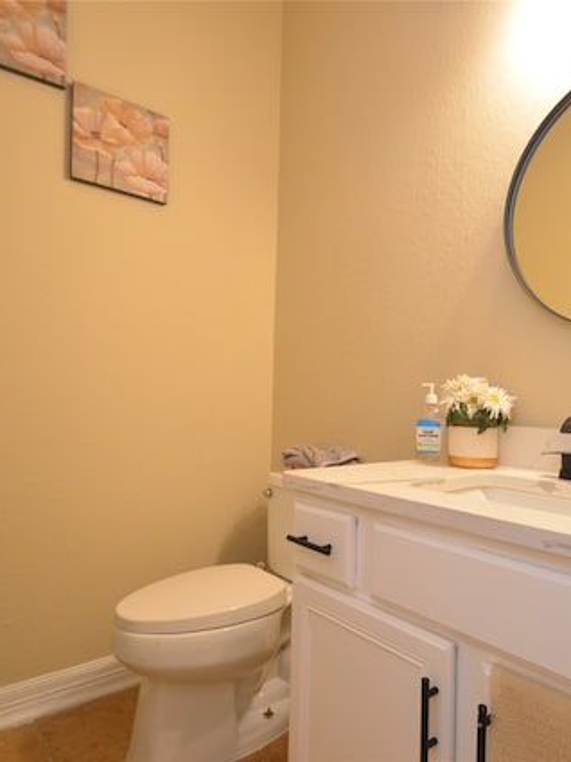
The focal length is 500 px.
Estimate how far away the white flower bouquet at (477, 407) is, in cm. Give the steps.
Edge pixels: (440, 403), (515, 403)
Actual span ≈ 19.2 cm
Apparent span = 515 - 440 = 75 px
Depth = focal length * actual span / apparent span = 500 * 19.2 / 75 = 128.0 cm
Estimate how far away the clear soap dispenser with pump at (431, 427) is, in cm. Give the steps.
Edge pixels: (429, 382), (429, 462)
Actual span ≈ 21.6 cm
Apparent span = 462 - 382 = 80 px
Depth = focal length * actual span / apparent span = 500 * 21.6 / 80 = 135.0 cm
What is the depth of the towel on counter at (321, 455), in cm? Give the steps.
Edge pixels: (281, 458), (359, 455)
Actual span ≈ 24.8 cm
Apparent span = sqrt((359 - 281)^2 + (458 - 455)^2) = 78 px
Depth = focal length * actual span / apparent span = 500 * 24.8 / 78 = 159.0 cm
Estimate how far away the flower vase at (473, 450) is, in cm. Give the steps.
Edge pixels: (446, 445), (499, 445)
Actual span ≈ 13.7 cm
Apparent span = 499 - 446 = 53 px
Depth = focal length * actual span / apparent span = 500 * 13.7 / 53 = 129.2 cm
